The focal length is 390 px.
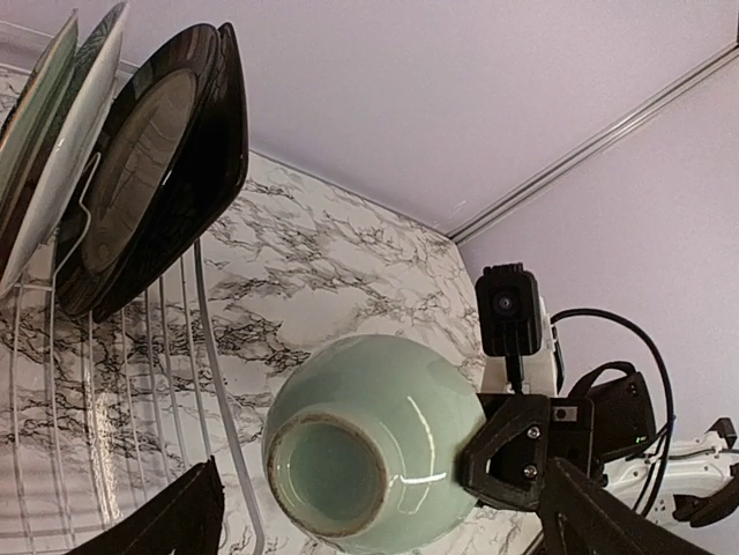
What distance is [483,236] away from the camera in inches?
38.38

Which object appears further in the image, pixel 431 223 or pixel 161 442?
pixel 431 223

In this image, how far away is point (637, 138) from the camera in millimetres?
729

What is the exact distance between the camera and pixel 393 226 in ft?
2.490

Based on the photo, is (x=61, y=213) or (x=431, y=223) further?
(x=431, y=223)

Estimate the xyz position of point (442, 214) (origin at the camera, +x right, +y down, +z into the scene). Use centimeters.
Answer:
(15.7, -16.8, 91.2)

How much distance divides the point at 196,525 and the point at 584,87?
0.843 m

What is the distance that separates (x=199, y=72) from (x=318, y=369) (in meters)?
0.193

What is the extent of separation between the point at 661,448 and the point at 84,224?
0.527 m

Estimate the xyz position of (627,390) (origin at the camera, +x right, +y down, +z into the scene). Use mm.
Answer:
(182, 76, 236)

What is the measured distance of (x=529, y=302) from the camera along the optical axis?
212 millimetres

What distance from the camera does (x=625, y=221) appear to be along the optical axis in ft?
2.420

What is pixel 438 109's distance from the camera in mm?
605

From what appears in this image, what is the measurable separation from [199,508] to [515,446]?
15.7 centimetres

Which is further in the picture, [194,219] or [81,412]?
[81,412]

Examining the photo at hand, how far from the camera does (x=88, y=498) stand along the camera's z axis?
0.196 meters

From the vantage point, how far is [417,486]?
13.2cm

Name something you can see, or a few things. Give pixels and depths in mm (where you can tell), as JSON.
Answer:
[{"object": "glossy black plates", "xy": [151, 186]}, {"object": "smooth pale green ceramic bowl", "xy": [370, 444], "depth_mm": 127}]
